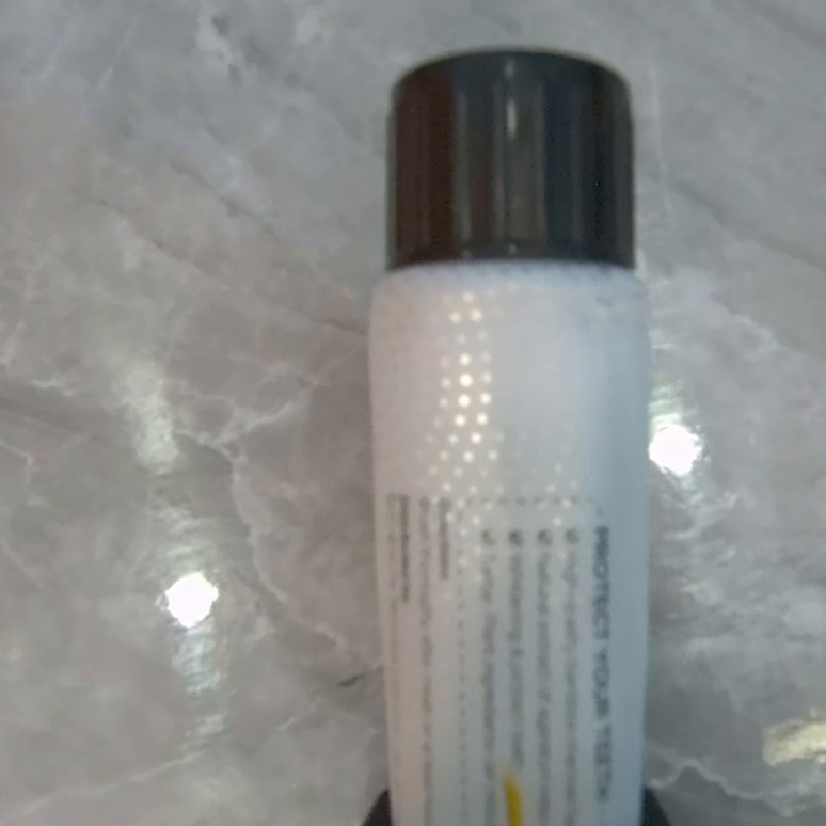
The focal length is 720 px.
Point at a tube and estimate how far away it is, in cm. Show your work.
Pixel: (507, 319)
Edge pixels: (378, 562), (647, 562)
Size in pixels = 647 − 378 = 269 px
Physical size ≈ 2.8 cm
Distance from the camera = focal length × physical size / size in pixels = 720 × 2.8 / 269 = 7.5 cm
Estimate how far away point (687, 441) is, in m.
0.103
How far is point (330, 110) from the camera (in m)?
0.109
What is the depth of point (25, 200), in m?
0.112
